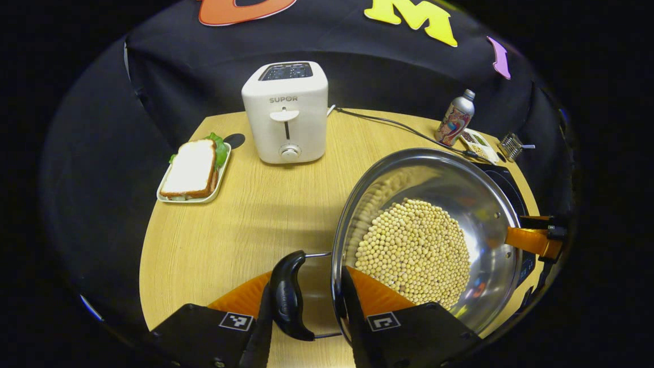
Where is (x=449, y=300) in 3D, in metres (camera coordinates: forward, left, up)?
(0.137, -0.153, -0.154)

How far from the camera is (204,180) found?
0.22 metres

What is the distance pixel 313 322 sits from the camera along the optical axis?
154mm

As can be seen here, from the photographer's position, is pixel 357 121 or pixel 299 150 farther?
pixel 357 121

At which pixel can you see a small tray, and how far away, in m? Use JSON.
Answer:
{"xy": [215, 192], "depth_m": 0.235}

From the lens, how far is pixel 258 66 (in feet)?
1.11

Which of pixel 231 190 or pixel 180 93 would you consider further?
pixel 180 93

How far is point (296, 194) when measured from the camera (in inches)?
10.53

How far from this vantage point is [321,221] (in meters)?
0.24

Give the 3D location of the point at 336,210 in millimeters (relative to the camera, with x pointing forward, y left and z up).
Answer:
(261, -14, -43)

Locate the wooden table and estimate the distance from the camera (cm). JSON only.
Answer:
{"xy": [226, 232], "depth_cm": 21.3}

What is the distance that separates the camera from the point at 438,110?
1.558ft

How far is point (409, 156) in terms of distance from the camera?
0.547ft

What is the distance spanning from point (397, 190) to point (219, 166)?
0.28 metres

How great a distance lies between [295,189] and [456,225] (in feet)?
0.81

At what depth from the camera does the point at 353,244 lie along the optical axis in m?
0.17

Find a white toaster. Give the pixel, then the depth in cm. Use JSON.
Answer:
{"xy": [286, 118], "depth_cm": 20.8}

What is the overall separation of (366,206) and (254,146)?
10.09 inches

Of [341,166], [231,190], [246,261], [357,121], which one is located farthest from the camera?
[357,121]

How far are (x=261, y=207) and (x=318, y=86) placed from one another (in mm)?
202
